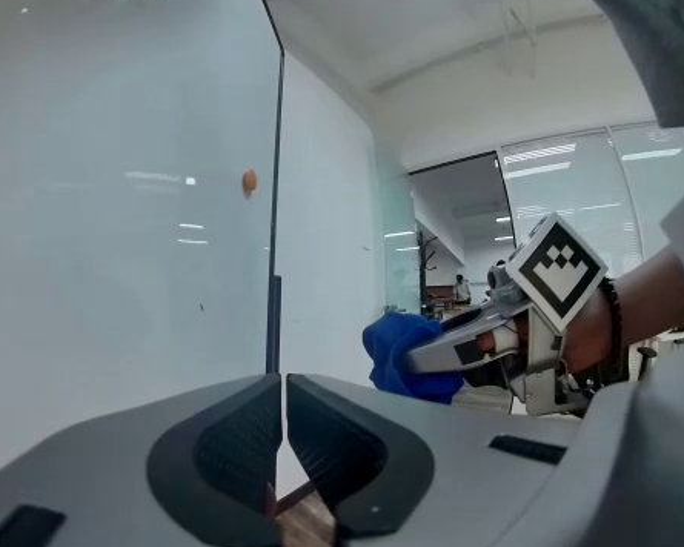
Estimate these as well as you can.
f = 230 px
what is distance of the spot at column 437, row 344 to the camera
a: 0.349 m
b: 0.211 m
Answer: b
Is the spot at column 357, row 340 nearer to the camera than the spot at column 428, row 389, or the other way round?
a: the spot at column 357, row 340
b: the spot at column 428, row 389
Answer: b
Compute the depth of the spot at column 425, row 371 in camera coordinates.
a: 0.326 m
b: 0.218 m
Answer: b
